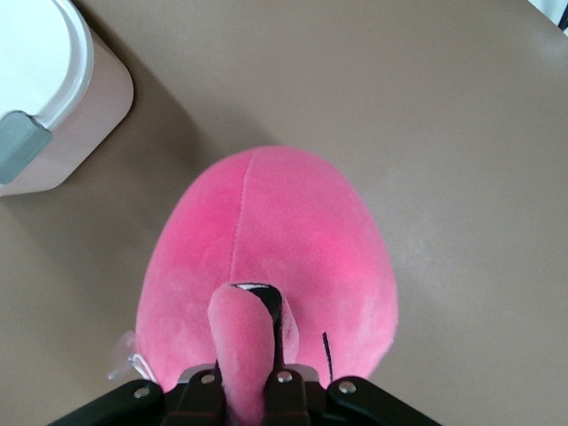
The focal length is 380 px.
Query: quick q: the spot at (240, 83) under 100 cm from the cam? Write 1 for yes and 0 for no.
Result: 1
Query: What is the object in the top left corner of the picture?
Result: It is a pale container with a white lid and a grey-blue clip.
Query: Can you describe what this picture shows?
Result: A black gripper at the bottom holds a round pink plush toy over a plain beige-grey surface, with a pale lidded container in the top left corner.
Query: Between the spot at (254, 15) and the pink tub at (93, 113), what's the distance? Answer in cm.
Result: Approx. 20.9 cm.
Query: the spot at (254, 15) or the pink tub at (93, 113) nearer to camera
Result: The pink tub at (93, 113).
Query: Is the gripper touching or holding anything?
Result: Yes, the gripper is gripping part of a pink plush toy.
